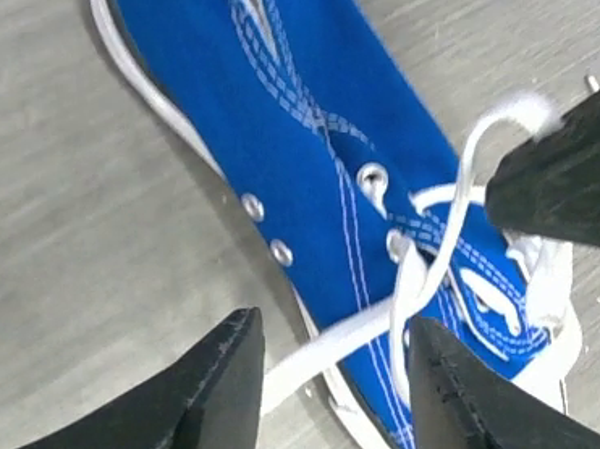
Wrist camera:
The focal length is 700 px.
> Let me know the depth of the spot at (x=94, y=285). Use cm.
22.2 cm
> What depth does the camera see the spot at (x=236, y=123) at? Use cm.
18.5 cm
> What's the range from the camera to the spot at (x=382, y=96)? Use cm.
22.6 cm
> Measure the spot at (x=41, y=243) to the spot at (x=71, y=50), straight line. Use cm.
5.9 cm
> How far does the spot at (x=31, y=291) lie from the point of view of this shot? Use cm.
21.5 cm
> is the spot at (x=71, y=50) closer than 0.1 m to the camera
no
